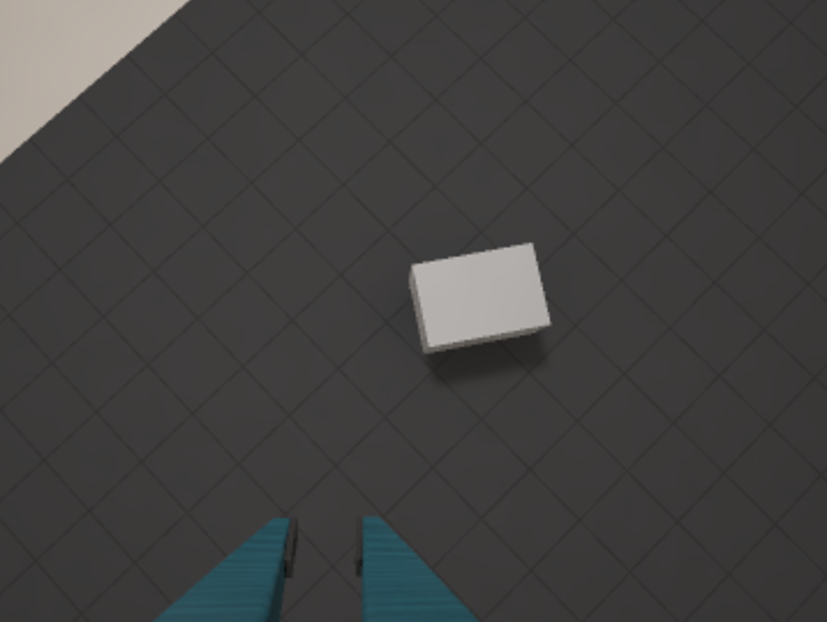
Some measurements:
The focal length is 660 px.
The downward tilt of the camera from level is 80°.
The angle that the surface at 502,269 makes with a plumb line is 90°.
